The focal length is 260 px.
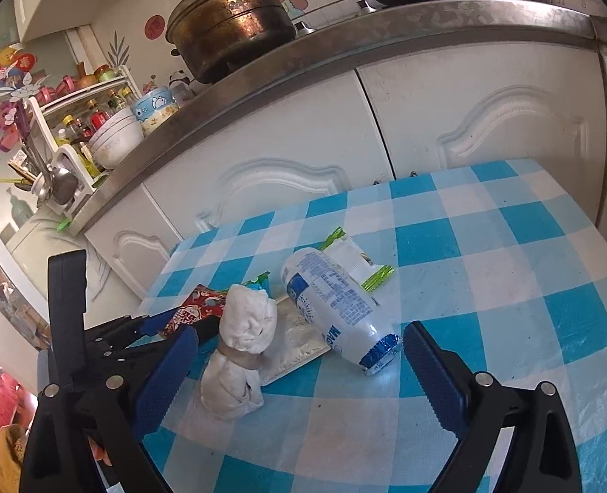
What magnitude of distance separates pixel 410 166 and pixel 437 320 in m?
0.23

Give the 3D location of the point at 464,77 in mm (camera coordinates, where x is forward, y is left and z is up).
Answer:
(217, -190, 201)

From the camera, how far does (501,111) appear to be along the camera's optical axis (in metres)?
0.23

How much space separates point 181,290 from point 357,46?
1.228ft

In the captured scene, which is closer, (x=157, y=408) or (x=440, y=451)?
(x=157, y=408)

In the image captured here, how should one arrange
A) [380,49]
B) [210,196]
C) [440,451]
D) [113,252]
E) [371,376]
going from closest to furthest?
[440,451] < [371,376] < [380,49] < [210,196] < [113,252]

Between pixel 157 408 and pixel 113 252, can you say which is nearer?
pixel 157 408

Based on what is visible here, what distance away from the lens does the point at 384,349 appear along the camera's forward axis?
13.6 centimetres

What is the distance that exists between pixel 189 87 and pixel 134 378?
0.99m

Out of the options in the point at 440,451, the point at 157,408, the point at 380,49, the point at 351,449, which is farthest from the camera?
the point at 380,49

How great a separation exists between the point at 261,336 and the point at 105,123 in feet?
1.71

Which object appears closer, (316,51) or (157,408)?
(157,408)

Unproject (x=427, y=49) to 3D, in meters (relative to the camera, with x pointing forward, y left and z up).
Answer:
(0.209, -0.140, 0.225)

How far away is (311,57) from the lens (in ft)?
0.75

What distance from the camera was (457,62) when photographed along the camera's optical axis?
0.680ft

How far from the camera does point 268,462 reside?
0.12 metres

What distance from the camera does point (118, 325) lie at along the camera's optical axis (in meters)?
0.20

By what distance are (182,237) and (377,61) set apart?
18.16 inches

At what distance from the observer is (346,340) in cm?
14.2

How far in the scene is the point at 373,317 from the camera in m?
0.15

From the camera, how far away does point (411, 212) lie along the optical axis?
10.24 inches

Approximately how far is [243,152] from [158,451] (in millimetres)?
373

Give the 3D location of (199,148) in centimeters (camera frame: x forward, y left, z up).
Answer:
(35.5, 15.8, 14.9)
